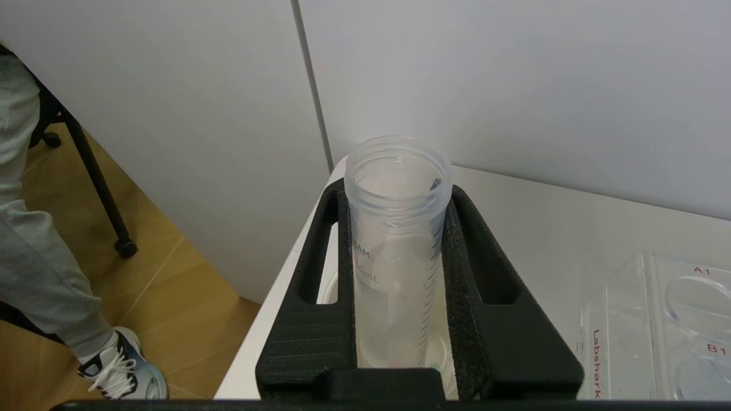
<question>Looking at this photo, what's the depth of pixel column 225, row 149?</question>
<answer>45.9 centimeters, roughly.</answer>
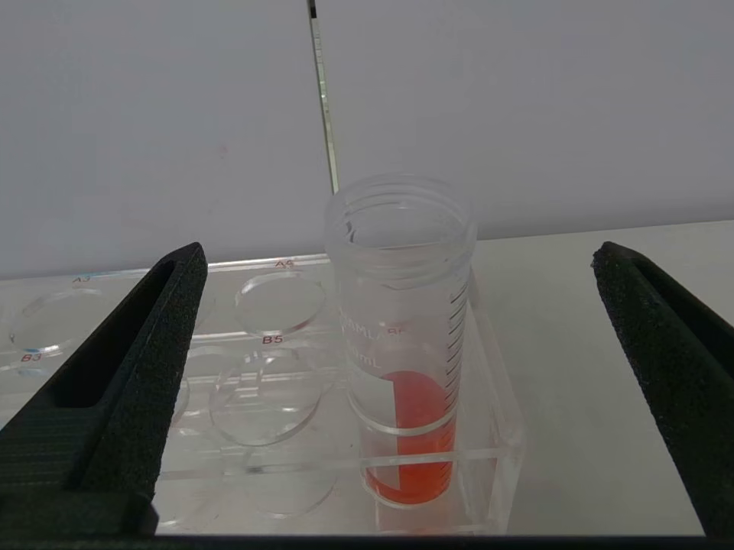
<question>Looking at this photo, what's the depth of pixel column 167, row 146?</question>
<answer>26.3 centimeters, roughly.</answer>
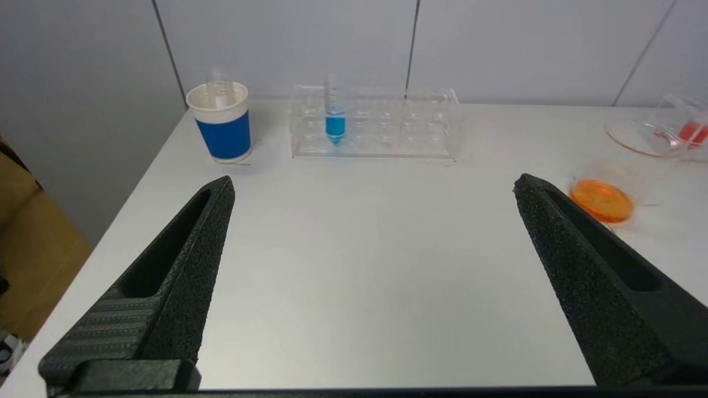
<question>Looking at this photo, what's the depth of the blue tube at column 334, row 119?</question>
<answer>50.9 centimeters, roughly.</answer>
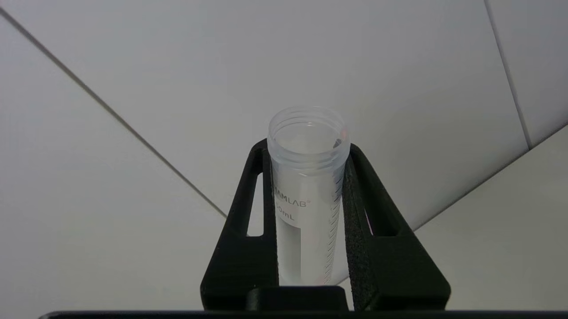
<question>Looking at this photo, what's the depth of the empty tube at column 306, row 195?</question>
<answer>11.5 centimeters, roughly.</answer>
